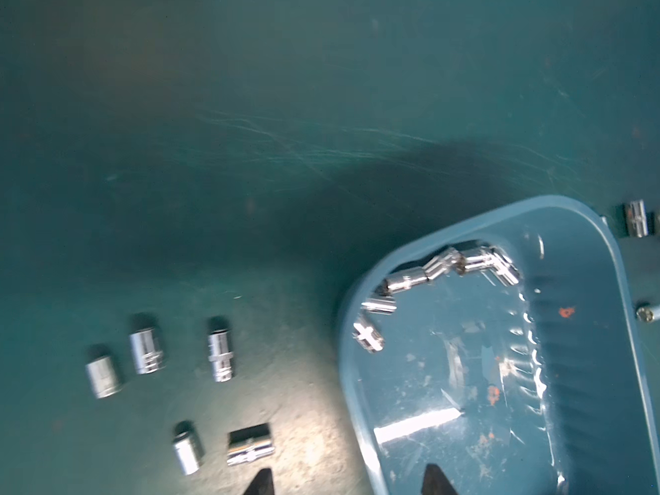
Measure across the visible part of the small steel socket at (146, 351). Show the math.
Physical span ~ 2.2 cm
Edges: (141, 329), (152, 372)
Apparent span = sqrt((152 - 141)**2 + (372 - 329)**2) = 44 px
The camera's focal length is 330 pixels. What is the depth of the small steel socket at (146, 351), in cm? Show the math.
Distance = focal length * physical span / apparent span = 330 * 2.2 / 44 = 16.5 cm
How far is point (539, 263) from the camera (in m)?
0.216
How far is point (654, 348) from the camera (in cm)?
27.6
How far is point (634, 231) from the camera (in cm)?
25.7
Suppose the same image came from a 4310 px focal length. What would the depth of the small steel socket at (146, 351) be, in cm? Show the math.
Distance = focal length * physical span / apparent span = 4310 * 2.2 / 44 = 215.5 cm
